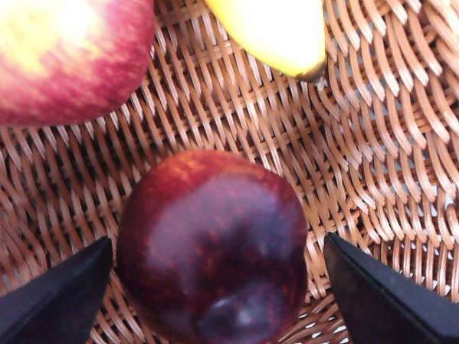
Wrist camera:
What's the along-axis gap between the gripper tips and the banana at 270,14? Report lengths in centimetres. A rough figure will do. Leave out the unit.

2

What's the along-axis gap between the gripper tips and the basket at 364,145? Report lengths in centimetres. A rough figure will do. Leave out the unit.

3

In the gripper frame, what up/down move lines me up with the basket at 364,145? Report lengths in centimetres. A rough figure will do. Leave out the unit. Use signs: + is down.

-3

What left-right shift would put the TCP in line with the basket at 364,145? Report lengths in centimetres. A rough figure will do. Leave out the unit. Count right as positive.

+6

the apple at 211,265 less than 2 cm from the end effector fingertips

no

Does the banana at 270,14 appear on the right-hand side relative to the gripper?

yes

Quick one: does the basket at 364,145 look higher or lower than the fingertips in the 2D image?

higher

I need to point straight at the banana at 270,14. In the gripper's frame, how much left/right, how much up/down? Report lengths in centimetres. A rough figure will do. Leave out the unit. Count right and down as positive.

(+2, -8)

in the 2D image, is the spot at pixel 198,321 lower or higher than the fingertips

lower

